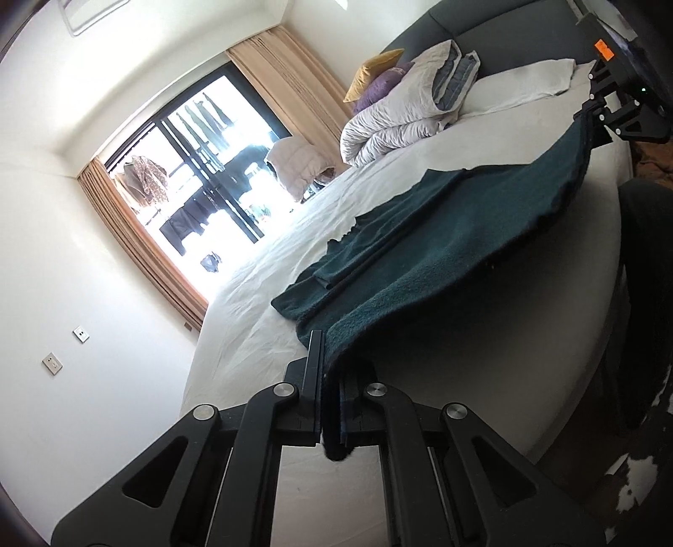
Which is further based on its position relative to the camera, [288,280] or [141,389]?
[141,389]

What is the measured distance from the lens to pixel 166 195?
9.107 feet

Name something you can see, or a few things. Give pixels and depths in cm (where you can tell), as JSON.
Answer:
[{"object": "dark green garment", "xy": [441, 248]}, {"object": "cowhide rug", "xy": [630, 483]}, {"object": "white bed", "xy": [268, 311], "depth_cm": 60.6}, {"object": "folded grey duvet", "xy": [404, 114], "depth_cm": 110.0}]

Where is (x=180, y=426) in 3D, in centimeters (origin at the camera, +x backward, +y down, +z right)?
(-5.8, 4.6, -4.4)

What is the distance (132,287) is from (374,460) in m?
2.357

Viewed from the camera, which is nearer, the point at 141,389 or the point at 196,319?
the point at 141,389

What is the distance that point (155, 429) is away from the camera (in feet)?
3.082

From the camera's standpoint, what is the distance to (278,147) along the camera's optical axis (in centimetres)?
230.6

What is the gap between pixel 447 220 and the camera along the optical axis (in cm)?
39.9

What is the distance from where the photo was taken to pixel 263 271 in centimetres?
95.0

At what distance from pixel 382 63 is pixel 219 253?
3450 mm

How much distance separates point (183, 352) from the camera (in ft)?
5.950

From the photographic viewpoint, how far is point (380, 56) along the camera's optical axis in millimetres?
1218

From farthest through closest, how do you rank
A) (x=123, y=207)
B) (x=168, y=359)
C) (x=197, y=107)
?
(x=197, y=107) > (x=123, y=207) > (x=168, y=359)

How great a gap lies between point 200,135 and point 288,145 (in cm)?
127.5

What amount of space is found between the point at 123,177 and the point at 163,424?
120.05 inches

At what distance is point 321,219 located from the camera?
40.99 inches

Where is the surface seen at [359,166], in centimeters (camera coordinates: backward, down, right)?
(-168.2, -70.3, 20.1)
